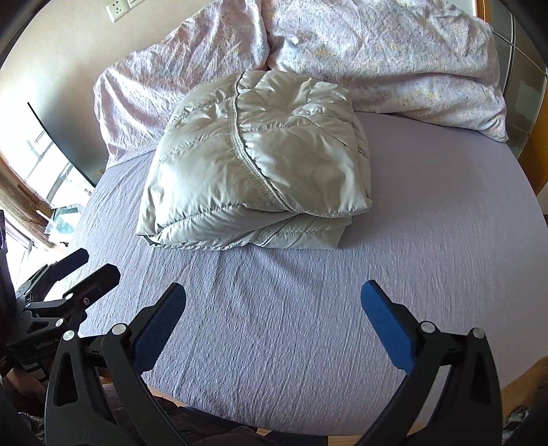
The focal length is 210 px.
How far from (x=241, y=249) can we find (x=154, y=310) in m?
0.185

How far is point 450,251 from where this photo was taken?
0.632 ft

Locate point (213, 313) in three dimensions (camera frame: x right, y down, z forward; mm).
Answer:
(-70, 107, 227)

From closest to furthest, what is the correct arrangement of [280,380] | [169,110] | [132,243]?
1. [280,380]
2. [132,243]
3. [169,110]

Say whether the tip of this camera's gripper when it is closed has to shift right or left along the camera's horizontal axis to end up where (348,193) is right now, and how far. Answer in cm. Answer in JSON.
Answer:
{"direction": "right", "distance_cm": 6.8}

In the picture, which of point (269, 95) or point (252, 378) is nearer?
point (252, 378)

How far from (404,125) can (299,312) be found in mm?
386

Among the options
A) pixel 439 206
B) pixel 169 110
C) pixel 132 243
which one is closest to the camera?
pixel 439 206

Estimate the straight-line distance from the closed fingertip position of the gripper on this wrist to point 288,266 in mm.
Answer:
112

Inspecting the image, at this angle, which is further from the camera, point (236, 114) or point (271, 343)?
point (236, 114)

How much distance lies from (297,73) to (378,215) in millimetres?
310

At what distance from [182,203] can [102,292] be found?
11.8 centimetres

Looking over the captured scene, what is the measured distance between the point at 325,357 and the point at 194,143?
27.4cm

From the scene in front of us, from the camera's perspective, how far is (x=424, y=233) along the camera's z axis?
0.215 m

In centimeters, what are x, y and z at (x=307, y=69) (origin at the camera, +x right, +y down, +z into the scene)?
(6.6, -29.2, 32.4)

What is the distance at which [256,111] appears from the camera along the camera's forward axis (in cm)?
23.4

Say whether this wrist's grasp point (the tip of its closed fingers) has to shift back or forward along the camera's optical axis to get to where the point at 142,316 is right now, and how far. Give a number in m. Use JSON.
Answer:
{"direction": "back", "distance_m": 0.056}

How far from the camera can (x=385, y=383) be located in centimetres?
14.2

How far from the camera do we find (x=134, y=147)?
0.493 metres

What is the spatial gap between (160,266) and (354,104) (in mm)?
457

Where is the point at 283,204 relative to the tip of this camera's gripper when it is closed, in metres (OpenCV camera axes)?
(0.008, -0.052, 0.055)

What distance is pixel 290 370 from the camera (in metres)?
0.176

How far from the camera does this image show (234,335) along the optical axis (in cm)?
20.8

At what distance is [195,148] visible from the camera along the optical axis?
0.215 metres

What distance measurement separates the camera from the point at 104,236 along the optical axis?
0.357 m

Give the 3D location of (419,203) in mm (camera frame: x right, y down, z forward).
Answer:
(200, -25, 238)

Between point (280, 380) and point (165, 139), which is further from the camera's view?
point (165, 139)
